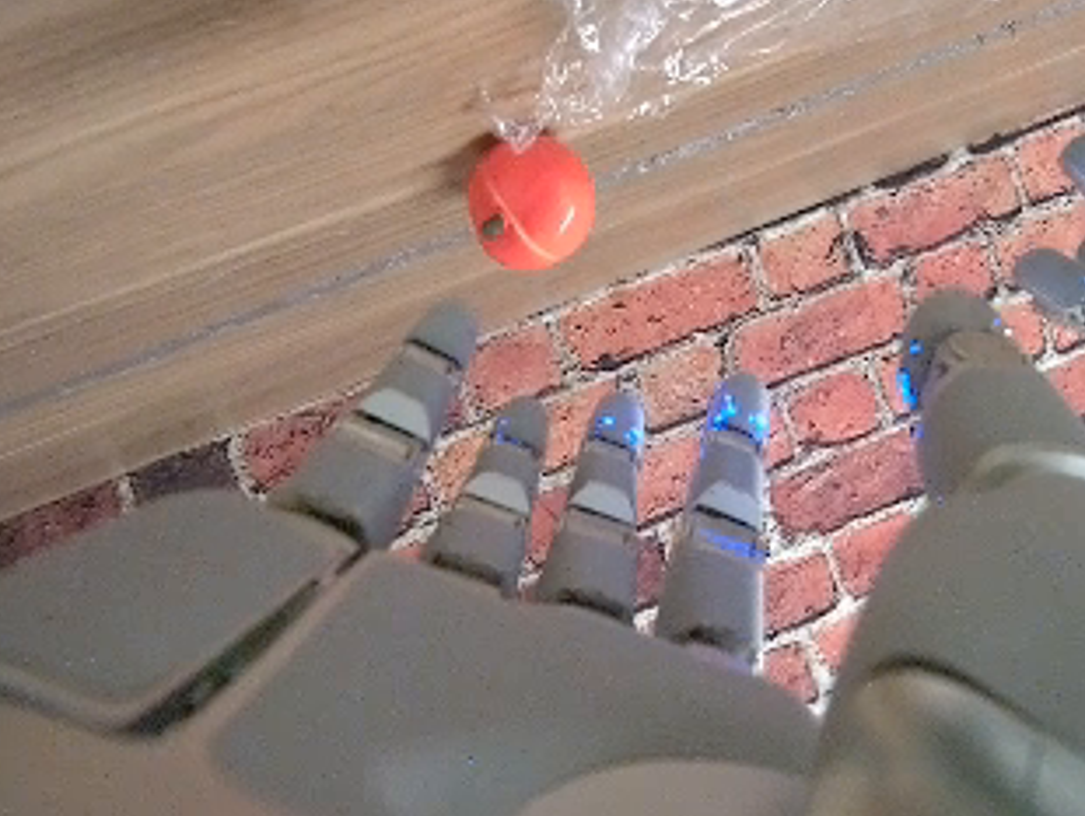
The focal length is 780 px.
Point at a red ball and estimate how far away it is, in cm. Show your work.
Location: (530, 197)
Endpoints: (470, 203), (593, 203)
Size in pixels = 593 - 470 = 123 px
Physical size: about 5.5 cm
Distance = focal length * physical size / size in pixels = 780 * 5.5 / 123 = 34.9 cm
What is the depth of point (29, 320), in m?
0.341
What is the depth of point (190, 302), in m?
0.390
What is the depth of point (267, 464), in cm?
68.2
